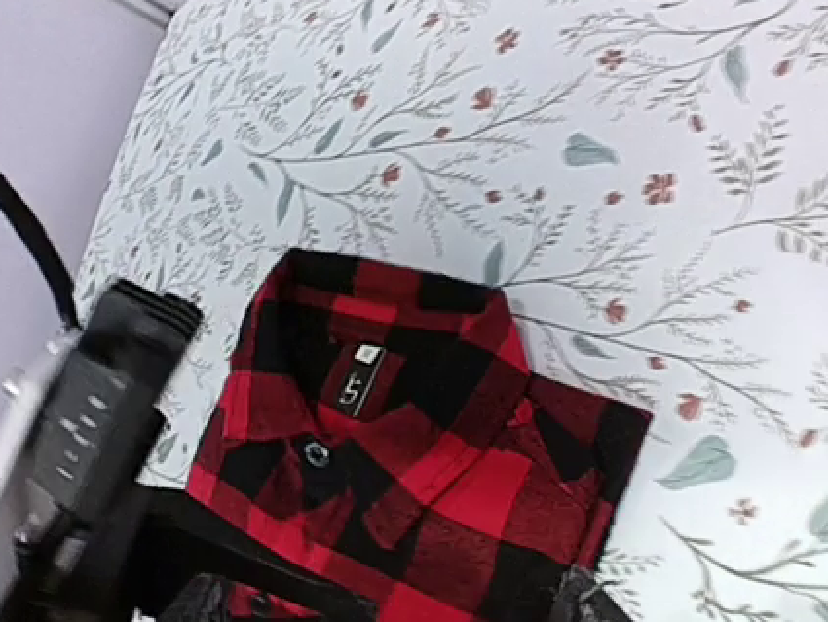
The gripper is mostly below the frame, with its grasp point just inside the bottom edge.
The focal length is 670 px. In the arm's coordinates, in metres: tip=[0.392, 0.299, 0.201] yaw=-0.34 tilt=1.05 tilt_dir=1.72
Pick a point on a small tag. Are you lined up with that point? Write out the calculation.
Small tag: at (363, 379)
Spot straight below the gripper: (700, 542)
Offset right in the picture: about -0.163 m
Offset up in the picture: about 0.100 m
Picture right, in the arm's axes = (cos(yaw), sin(yaw)) = (cos(-0.34), sin(-0.34)) = (0.943, -0.333)
Picture up, in the arm's axes = (-sin(yaw), cos(yaw)) = (0.333, 0.943)
Move = offset right * picture right + offset up * picture up = -0.163 * (0.943, -0.333) + 0.100 * (0.333, 0.943) = (-0.120, 0.149) m
Goal = tip + move = (0.392, 0.299) + (-0.120, 0.149) = (0.272, 0.448) m
Length of the move = sqrt((-0.120)^2 + 0.149^2) = 0.191 m
Lined up (within 0.02 m)? 0.191 >= 0.02, so no
